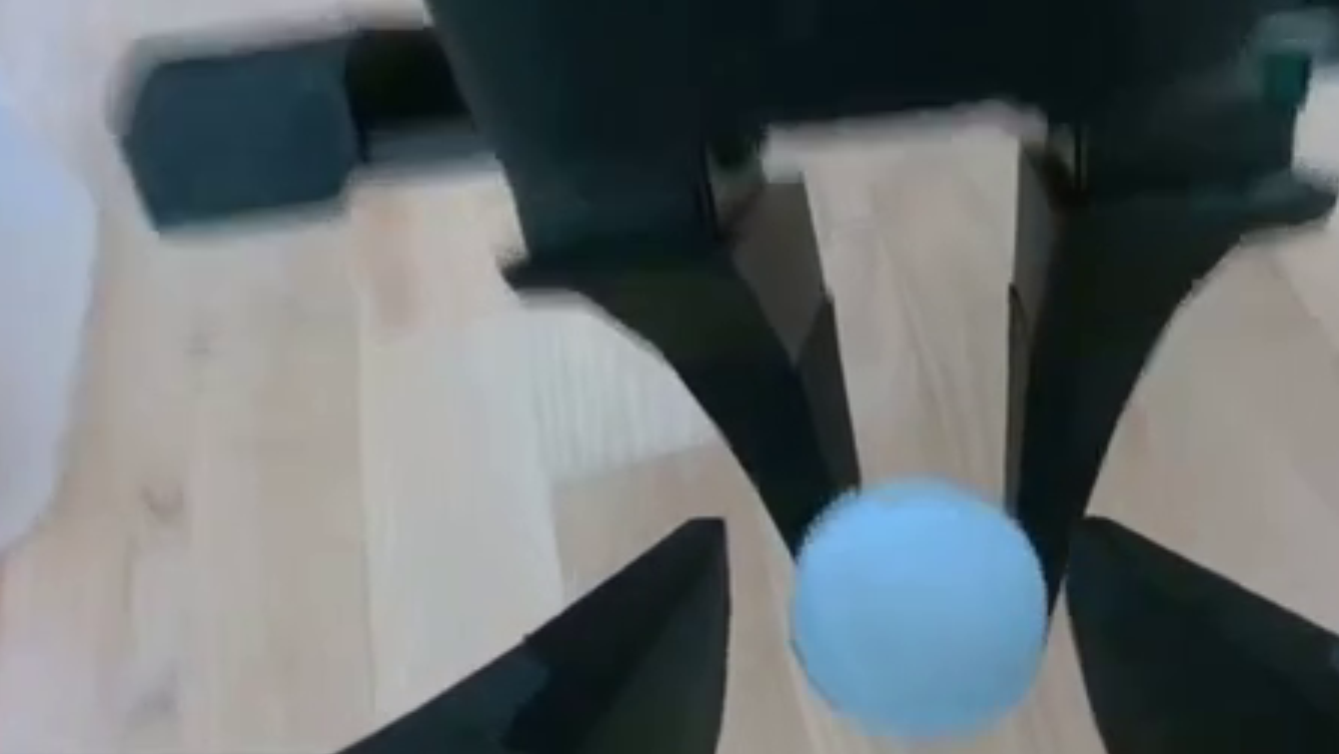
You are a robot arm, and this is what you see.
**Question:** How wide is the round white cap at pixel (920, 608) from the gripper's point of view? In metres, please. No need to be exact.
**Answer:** approximately 0.03 m

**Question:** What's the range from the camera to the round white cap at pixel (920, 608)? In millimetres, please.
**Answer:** approximately 99 mm

